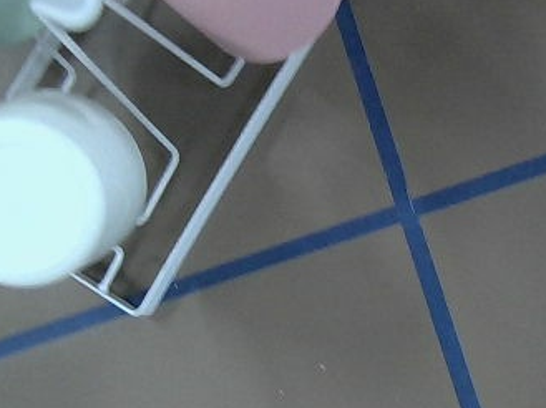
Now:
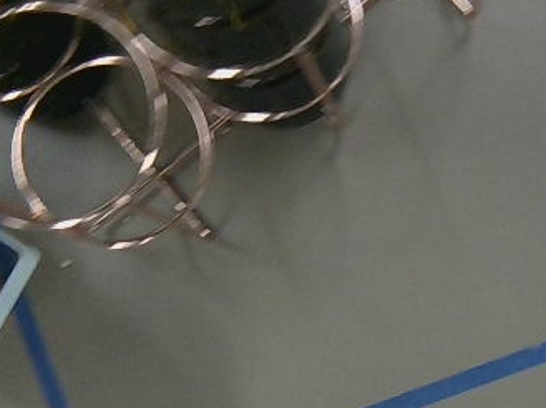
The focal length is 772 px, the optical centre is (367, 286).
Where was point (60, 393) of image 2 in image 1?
[374, 94]
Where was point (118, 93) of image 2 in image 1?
out of view
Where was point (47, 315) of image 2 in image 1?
[367, 19]
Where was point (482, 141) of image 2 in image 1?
out of view
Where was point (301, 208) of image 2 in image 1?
out of view
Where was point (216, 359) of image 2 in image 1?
[530, 62]
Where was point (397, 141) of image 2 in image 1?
out of view
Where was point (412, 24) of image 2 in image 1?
out of view
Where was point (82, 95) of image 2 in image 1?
out of view
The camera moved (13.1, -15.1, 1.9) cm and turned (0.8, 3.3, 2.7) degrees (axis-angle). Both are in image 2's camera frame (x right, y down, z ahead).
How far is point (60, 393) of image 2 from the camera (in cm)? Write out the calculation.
Match in image 1: (374, 94)
Lens distortion: small
With the camera's turn undone = (374, 94) rotated by (-0.8, -3.3, -2.7) degrees = (321, 106)
Parallax in y = 106 - 393 = -287 px
Pixels from centre = 106 - 286 = -180 px
Depth = (focal length · move down - pixels from centre · move ahead) / parallax = (772 · (-15.1) - (-180) · 1.9) / (-287) = (-11657.2 - (-342)) / (-287) = -11315.2 / (-287) = 39.4 cm
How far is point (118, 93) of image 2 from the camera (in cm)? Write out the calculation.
Match in image 1: out of view, so can't triangulate
Estimated depth ≈ 39.8 cm
